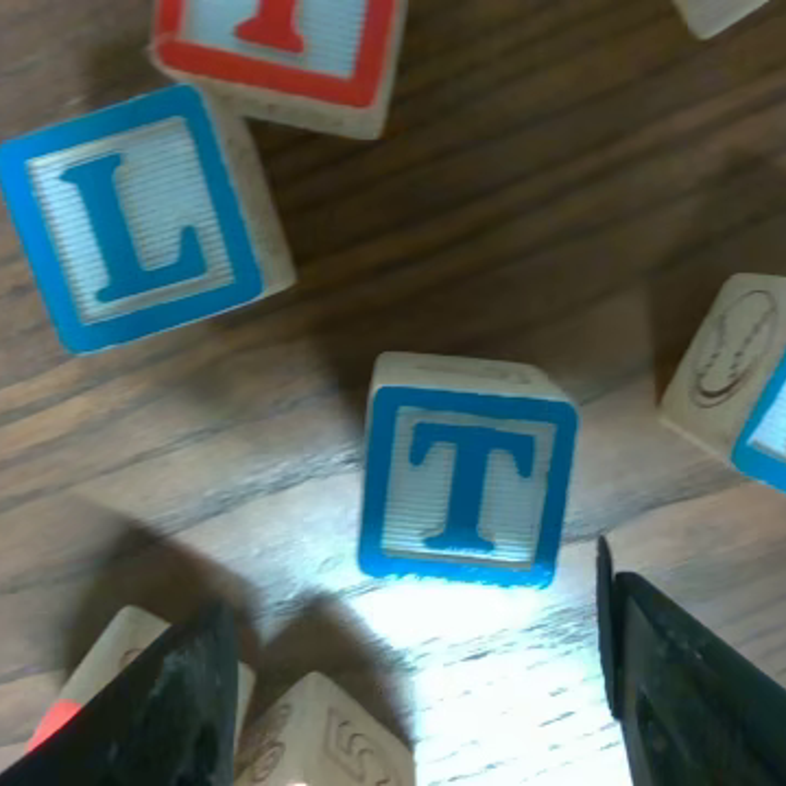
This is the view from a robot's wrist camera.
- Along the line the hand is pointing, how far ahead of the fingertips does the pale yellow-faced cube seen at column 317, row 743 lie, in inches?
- 0.6 in
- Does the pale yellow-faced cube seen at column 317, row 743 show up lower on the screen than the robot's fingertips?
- yes
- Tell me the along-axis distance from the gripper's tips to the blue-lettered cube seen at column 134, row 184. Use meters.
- 0.027 m
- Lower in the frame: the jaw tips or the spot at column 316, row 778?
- the spot at column 316, row 778
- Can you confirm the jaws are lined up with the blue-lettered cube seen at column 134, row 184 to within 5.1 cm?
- no
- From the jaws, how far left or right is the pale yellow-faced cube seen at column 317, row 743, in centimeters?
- left 1.5 cm
